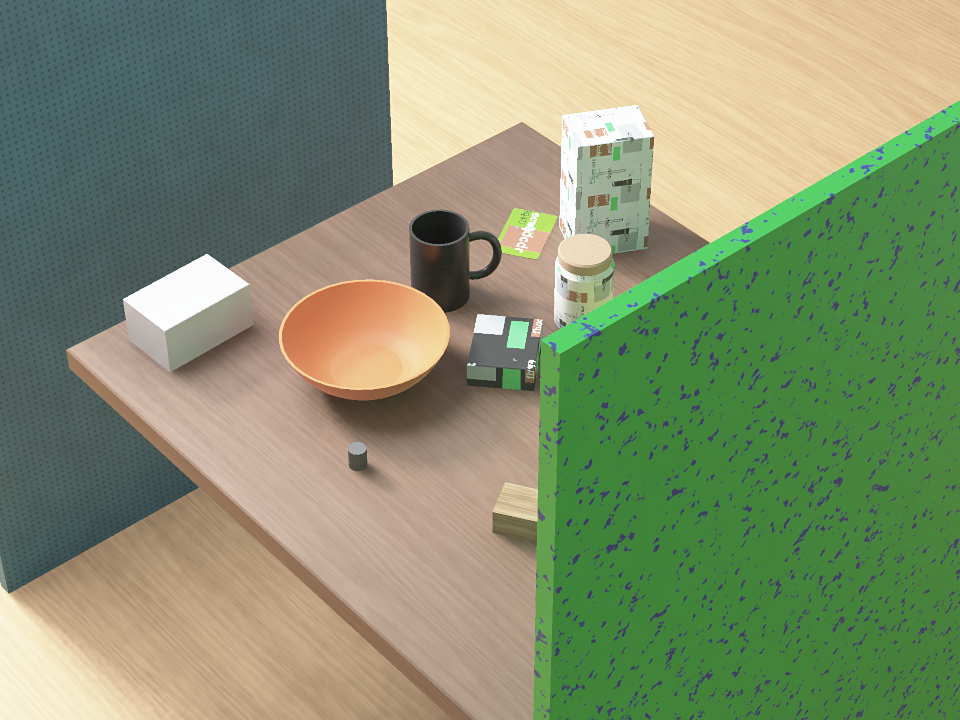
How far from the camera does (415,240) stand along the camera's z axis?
7.399 ft

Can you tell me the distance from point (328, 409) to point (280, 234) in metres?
0.680

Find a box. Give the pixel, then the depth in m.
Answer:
(505, 352), 2.209 m

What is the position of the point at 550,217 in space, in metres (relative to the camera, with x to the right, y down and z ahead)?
(0.083, -0.167, 2.437)

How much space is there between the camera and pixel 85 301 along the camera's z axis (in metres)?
2.640

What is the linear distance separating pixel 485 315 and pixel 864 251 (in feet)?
2.115

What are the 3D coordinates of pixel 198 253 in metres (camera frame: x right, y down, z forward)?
(-0.370, -0.140, 2.732)

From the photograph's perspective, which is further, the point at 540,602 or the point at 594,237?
the point at 594,237

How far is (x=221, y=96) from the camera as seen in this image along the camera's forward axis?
2618 mm

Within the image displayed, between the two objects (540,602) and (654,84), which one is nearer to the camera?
(540,602)

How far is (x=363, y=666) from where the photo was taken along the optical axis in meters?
2.720

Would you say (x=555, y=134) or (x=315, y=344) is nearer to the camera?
(x=315, y=344)

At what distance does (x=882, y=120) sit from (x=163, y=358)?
5.995 ft

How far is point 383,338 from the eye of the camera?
2.264 m

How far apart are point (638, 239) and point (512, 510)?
0.474 m

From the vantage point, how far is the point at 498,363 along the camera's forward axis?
2196mm

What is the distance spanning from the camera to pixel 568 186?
2.347m

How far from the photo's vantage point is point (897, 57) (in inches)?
150.33

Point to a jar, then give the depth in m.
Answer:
(582, 277), 2.217 m
